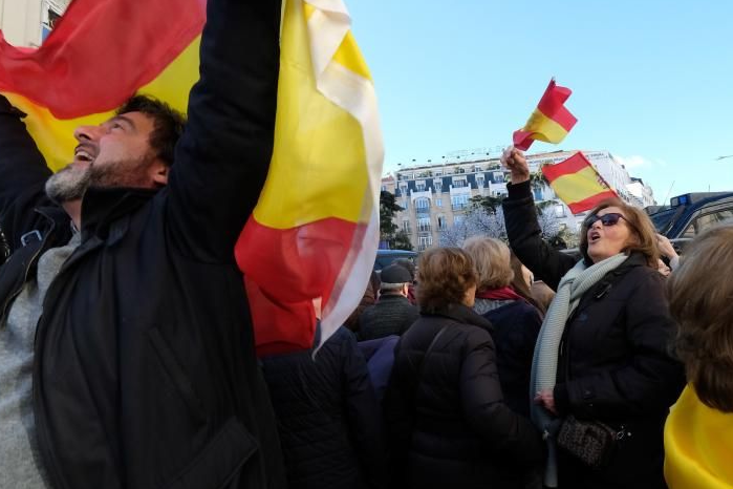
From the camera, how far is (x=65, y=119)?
2598 mm

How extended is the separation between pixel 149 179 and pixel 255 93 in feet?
2.20

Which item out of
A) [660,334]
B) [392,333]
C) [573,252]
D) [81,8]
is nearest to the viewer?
[660,334]

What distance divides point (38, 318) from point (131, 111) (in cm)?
80

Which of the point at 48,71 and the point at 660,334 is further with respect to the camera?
the point at 48,71

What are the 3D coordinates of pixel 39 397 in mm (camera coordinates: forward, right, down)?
(1244, -694, 323)

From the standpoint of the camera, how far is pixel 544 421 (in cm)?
250

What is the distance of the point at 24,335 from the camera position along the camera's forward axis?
1464mm

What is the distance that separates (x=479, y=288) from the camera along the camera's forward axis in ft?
10.5

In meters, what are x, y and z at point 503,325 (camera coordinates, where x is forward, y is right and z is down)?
(3.01, 0.78, 0.45)

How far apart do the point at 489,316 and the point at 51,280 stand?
2.32 meters

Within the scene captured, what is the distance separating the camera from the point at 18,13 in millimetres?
18365

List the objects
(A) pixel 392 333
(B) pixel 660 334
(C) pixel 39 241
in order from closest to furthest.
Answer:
(C) pixel 39 241
(B) pixel 660 334
(A) pixel 392 333

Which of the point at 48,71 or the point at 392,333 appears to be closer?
the point at 48,71

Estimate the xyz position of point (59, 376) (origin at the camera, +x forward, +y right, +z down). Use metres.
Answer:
(1.27, -0.67, 0.29)

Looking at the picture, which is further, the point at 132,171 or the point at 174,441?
the point at 132,171

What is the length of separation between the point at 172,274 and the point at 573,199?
3.40 metres

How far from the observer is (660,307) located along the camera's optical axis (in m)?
2.17

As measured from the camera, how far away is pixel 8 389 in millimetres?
1381

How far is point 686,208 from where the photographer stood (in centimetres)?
727

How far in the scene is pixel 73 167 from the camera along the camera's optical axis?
1.78 m

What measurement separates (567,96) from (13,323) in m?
3.00

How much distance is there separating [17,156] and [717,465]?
266 cm
